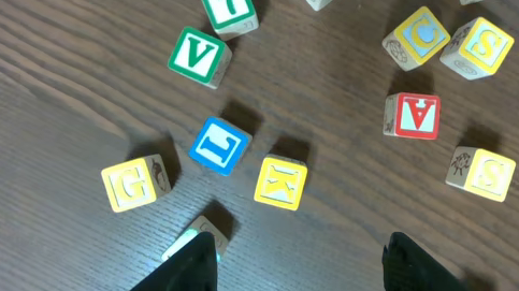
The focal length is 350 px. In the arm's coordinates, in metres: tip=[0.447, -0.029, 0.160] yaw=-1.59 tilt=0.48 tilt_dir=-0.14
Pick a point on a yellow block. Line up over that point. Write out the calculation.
Yellow block: pixel (282, 172)
Spot straight below the gripper: (283, 184)
Error right in the image ≈ -0.001 m
Error up in the image ≈ 0.008 m
Image right, in the arm's axes = (cos(yaw), sin(yaw)) = (cos(-1.59), sin(-1.59)) = (-0.019, -1.000)
Image up, in the arm's axes = (-sin(yaw), cos(yaw)) = (1.000, -0.019)
Move = error right × image right + error up × image up = -0.001 × (-0.019, -1.000) + 0.008 × (1.000, -0.019) = (0.008, 0.001) m
Target = tip + move = (0.447, -0.029) + (0.008, 0.001) = (0.455, -0.028) m
Distance to move = √(0.008² + 0.001²) = 0.008 m
Lined up already (within 0.02 m)? 0.008 < 0.02, so yes
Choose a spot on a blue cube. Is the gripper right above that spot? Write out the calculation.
Blue cube: pixel (217, 149)
Spot straight below the gripper: (283, 184)
Error right in the image ≈ -0.043 m
Error up in the image ≈ 0.022 m
Image right, in the arm's axes = (cos(yaw), sin(yaw)) = (cos(-1.59), sin(-1.59)) = (-0.019, -1.000)
Image up, in the arm's axes = (-sin(yaw), cos(yaw)) = (1.000, -0.019)
Move = error right × image right + error up × image up = -0.043 × (-0.019, -1.000) + 0.022 × (1.000, -0.019) = (0.023, 0.043) m
Target = tip + move = (0.447, -0.029) + (0.023, 0.043) = (0.470, 0.014) m
Distance to move = √(0.023² + 0.043²) = 0.049 m
Lined up (within 0.02 m)? 0.049 ≥ 0.02, so no
